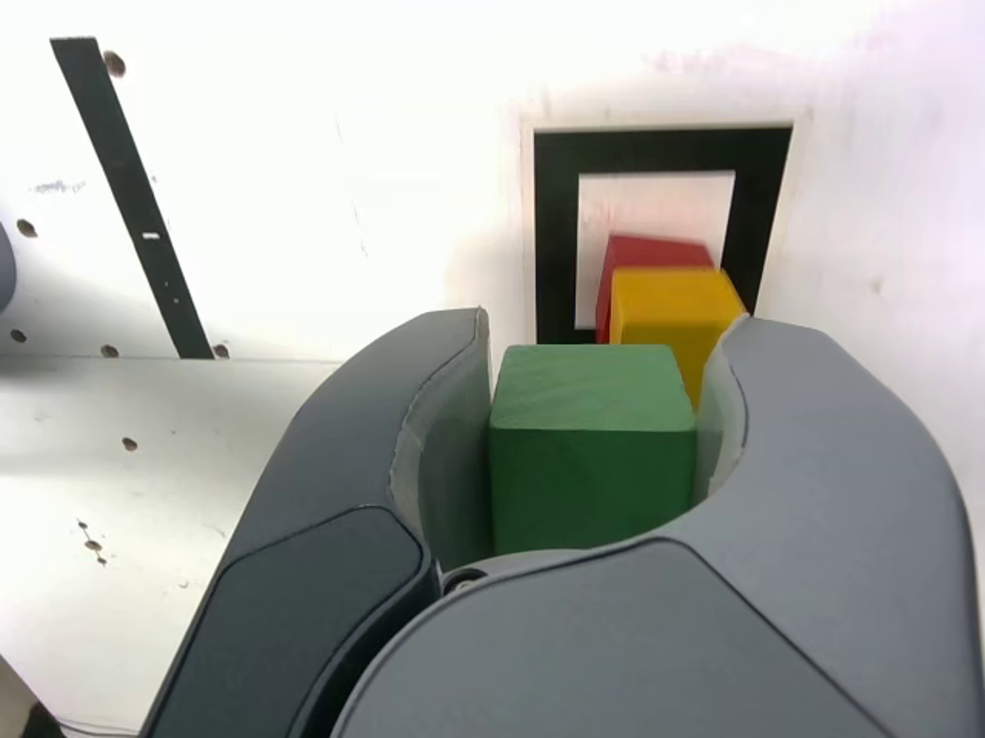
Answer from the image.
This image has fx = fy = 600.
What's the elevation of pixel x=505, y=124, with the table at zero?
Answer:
Its height is 0.0 in.
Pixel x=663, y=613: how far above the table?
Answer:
Its height is 8.4 in.
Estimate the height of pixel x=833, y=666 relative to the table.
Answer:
Its height is 8.6 in.
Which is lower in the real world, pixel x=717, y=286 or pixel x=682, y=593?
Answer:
Pixel x=717, y=286 is lower.
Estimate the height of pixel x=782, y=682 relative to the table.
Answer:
Its height is 8.6 in.
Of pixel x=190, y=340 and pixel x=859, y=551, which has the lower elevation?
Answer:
It's pixel x=190, y=340.
